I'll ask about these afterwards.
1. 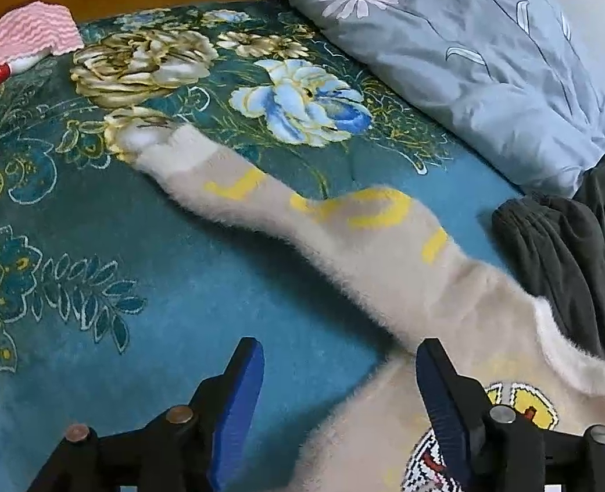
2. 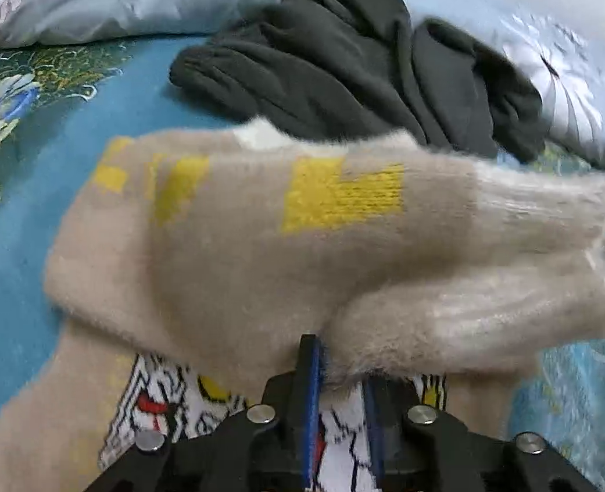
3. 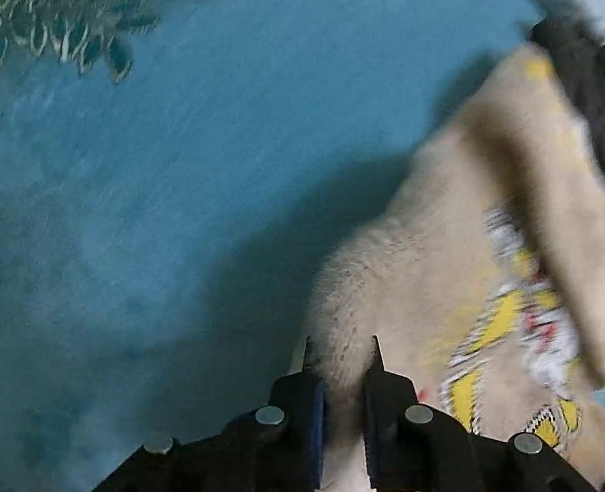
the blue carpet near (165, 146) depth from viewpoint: 16.4 centimeters.
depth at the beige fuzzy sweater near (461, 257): 17.1 centimeters.
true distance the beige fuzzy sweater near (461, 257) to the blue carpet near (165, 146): 16.0 centimeters.
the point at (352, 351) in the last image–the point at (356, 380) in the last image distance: 1.0 centimeters.
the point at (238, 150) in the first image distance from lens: 37.7 centimeters.
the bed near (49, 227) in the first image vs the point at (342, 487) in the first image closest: The point at (342, 487) in the first image.
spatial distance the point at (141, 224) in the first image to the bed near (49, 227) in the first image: 9.1 centimeters.
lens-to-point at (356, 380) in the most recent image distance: 10.0 centimeters.
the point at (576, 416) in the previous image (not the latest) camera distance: 22.0 centimeters.
